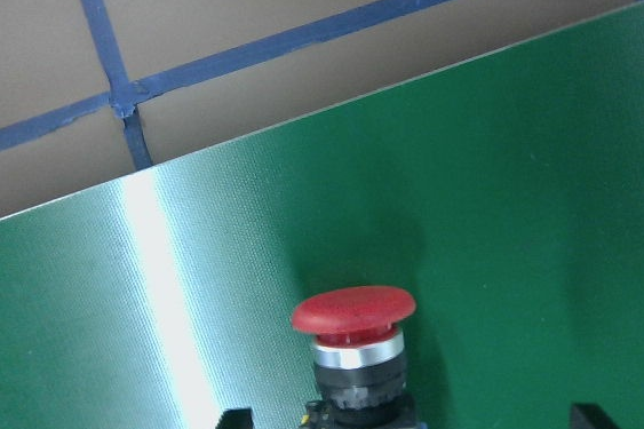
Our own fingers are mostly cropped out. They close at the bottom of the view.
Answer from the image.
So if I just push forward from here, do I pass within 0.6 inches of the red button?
Nope.
